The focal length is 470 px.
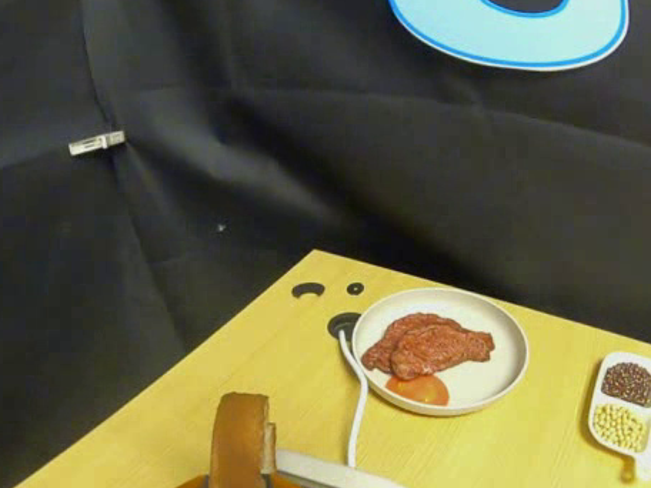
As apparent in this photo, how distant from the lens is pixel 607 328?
0.59 meters

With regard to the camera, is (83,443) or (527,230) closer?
(83,443)

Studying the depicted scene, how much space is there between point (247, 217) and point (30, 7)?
577 millimetres

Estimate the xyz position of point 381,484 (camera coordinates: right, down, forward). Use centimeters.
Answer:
(3.4, 13.7, 20.7)

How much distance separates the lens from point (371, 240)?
2.456ft

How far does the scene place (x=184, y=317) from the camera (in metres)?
0.89

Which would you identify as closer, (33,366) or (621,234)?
(621,234)

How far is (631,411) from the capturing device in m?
0.39

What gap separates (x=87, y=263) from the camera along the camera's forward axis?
733mm

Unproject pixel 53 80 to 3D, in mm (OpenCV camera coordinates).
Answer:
(-417, -318, 618)

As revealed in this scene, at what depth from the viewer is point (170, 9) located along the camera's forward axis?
66.5cm

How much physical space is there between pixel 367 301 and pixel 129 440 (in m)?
0.38

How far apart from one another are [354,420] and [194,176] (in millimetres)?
568

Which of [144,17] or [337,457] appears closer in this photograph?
[337,457]

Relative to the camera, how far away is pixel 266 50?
0.65 m

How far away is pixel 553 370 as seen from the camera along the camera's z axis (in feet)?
1.62

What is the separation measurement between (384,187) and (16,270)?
0.59 metres
